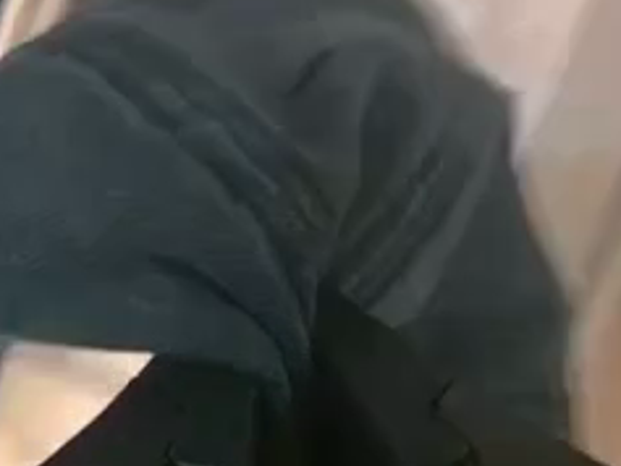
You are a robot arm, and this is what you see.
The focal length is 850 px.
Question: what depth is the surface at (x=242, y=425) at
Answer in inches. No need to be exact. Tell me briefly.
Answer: The surface at (x=242, y=425) sits 3 inches from the camera.

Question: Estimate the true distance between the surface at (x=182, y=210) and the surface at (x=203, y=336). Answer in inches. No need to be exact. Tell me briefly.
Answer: Measured point to point, the surface at (x=182, y=210) and the surface at (x=203, y=336) are 1 inch apart.

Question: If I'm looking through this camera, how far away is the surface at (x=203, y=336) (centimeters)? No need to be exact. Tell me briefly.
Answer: The surface at (x=203, y=336) appears at a camera distance of 8 centimeters.

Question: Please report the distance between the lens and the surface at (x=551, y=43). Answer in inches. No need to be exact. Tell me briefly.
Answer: From where the picture was taken, the surface at (x=551, y=43) is about 12 inches away.

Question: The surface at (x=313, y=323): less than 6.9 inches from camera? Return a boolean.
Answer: true

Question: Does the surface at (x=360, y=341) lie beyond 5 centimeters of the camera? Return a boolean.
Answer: true

